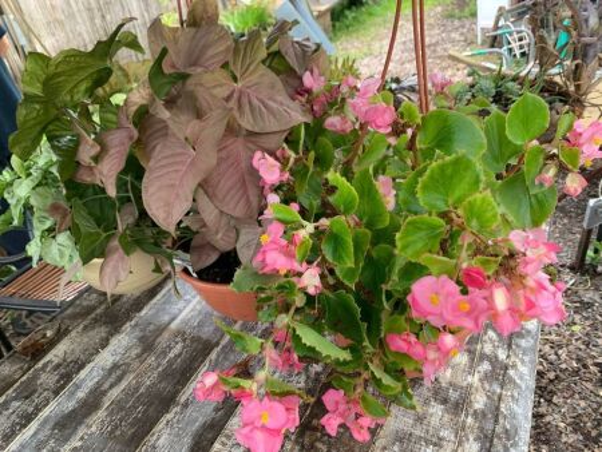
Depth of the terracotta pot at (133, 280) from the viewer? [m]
1.57 meters.

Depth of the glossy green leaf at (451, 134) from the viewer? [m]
1.19 meters.

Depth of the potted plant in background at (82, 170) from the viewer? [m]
1.35 meters.

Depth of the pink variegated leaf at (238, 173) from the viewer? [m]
1.28 meters.

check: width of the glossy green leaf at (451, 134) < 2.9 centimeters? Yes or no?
No.

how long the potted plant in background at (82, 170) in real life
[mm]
414 millimeters.

